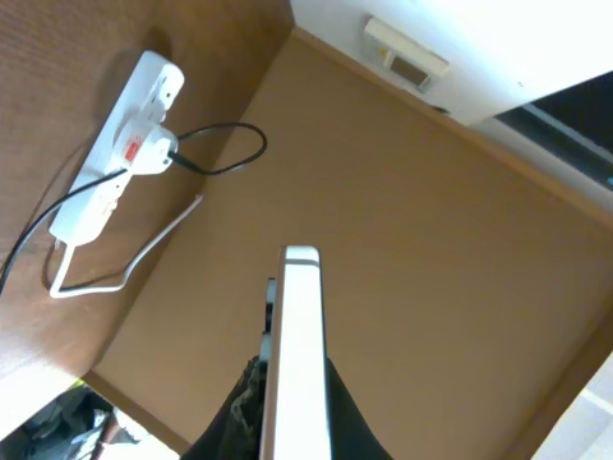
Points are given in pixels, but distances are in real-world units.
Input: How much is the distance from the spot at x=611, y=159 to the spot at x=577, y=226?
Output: 134mm
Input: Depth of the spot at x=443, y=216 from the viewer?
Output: 761mm
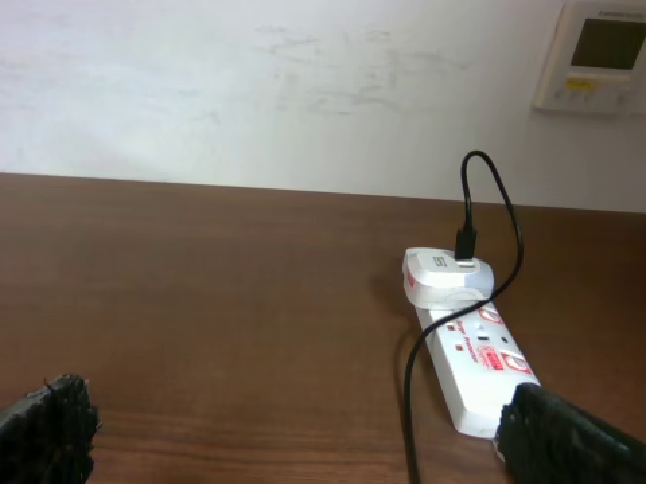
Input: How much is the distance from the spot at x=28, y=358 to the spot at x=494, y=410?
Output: 327mm
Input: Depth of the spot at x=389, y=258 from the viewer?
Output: 485mm
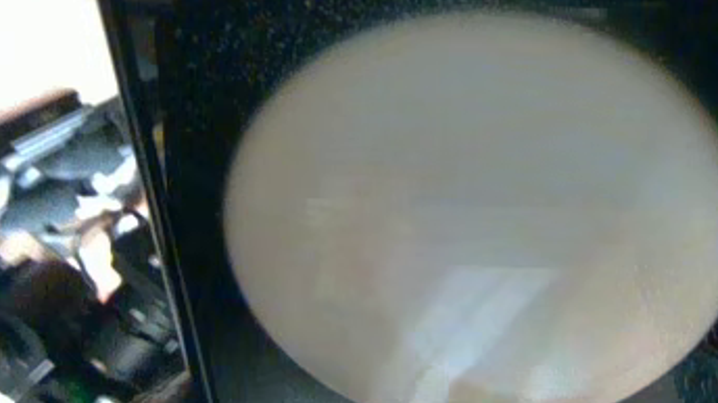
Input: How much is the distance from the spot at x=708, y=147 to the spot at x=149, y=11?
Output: 57mm
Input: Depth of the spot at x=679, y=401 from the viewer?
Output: 82mm
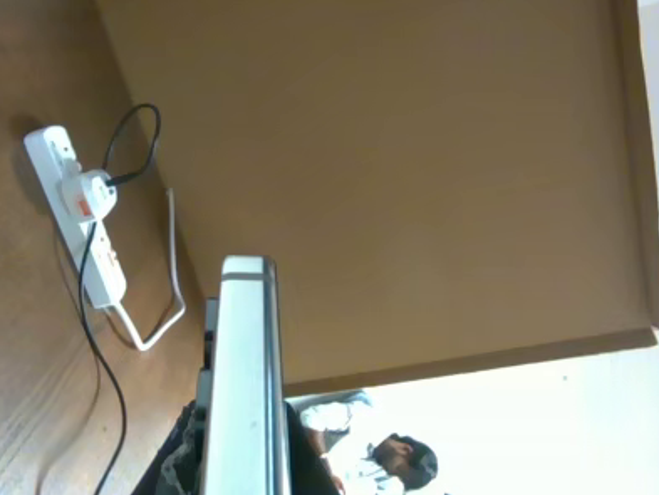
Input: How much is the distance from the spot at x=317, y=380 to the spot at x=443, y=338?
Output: 252mm
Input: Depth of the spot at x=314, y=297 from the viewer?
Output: 1025mm
